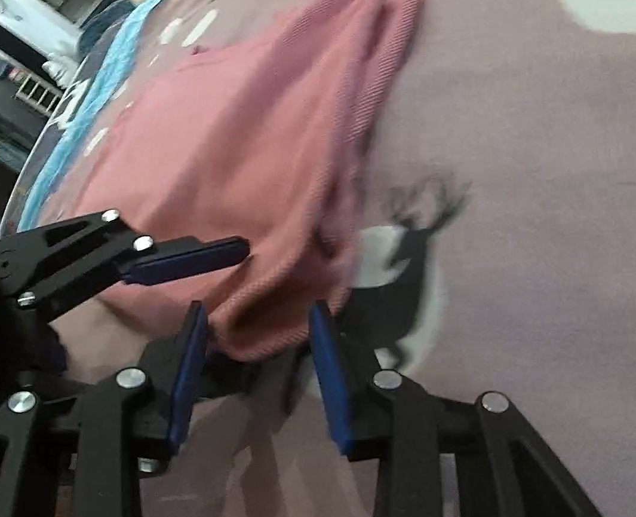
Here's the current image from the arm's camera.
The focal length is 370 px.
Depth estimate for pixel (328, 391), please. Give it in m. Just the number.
0.09
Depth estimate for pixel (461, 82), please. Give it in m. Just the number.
0.14
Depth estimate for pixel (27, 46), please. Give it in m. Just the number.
2.47
